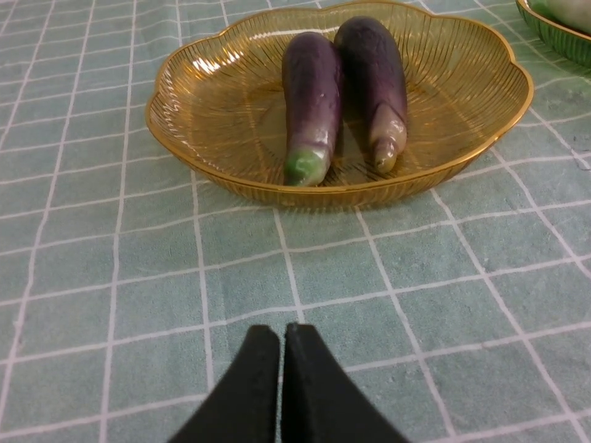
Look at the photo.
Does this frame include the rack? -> no
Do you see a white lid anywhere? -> no
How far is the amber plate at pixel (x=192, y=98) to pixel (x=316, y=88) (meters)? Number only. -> 0.105
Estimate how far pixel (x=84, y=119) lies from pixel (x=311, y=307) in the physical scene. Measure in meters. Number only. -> 0.264
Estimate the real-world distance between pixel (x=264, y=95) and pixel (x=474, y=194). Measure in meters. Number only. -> 0.184
